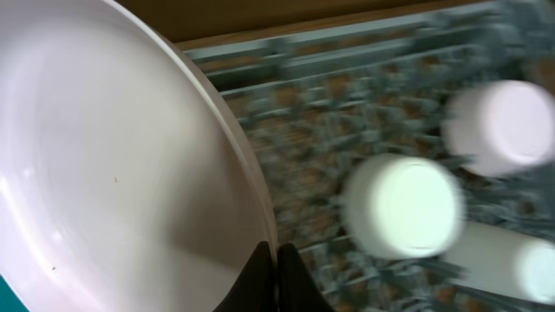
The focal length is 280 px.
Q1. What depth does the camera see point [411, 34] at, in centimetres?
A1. 33.2 centimetres from the camera.

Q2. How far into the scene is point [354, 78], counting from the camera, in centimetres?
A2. 36.7 centimetres from the camera.

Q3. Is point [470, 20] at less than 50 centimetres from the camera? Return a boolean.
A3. True

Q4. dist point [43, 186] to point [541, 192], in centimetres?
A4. I get 53.5 centimetres.

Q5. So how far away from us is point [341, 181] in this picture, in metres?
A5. It's about 0.345 metres away.

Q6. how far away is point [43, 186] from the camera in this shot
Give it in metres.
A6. About 0.139 metres.

